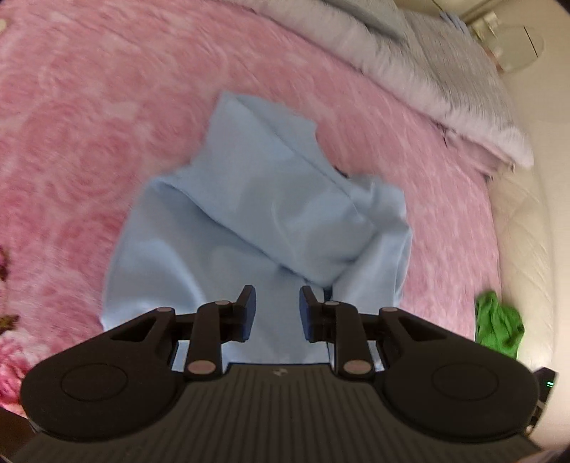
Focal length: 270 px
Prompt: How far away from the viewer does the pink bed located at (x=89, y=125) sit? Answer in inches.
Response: 10.7

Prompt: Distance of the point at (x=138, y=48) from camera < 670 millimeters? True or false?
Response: True.

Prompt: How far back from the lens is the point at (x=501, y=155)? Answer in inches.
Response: 29.1

